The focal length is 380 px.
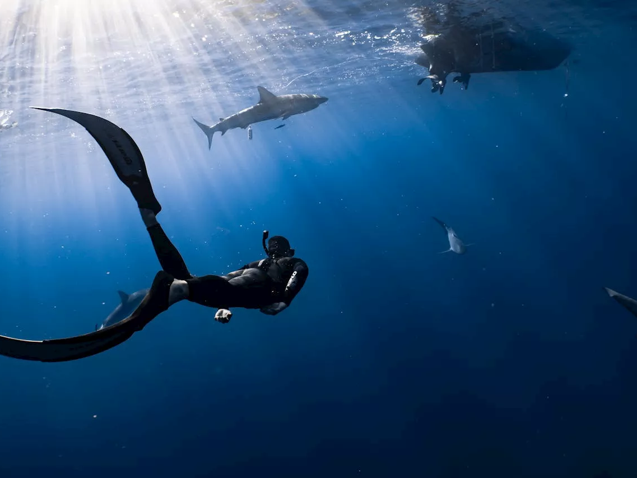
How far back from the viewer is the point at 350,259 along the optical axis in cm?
3543

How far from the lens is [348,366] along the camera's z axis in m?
21.7

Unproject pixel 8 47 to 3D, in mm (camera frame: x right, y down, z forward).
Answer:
(-10852, -6672, 13089)

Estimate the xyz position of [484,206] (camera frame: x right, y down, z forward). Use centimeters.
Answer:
(1993, -389, 4546)

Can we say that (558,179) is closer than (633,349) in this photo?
No

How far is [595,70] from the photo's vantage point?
1418 inches

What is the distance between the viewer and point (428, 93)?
136ft

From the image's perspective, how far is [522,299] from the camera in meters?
24.7

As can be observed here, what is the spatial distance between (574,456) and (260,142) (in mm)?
57634

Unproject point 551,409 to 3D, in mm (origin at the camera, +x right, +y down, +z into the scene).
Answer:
(10250, 7526, 16649)

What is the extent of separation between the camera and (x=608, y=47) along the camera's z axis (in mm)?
26368

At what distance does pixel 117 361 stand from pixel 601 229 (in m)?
39.8

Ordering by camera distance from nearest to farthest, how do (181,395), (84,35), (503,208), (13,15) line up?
1. (13,15)
2. (84,35)
3. (181,395)
4. (503,208)

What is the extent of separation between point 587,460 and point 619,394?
417 cm

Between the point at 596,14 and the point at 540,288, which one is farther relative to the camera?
the point at 540,288

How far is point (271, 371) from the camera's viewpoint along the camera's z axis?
22462mm

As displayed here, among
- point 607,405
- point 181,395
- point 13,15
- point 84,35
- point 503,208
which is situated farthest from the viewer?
point 503,208

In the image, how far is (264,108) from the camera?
15.0m

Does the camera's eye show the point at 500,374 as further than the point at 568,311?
No

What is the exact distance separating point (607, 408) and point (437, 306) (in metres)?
10.9

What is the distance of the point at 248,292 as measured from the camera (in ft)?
12.7

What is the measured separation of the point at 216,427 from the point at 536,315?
64.1ft

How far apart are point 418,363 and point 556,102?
71.3m
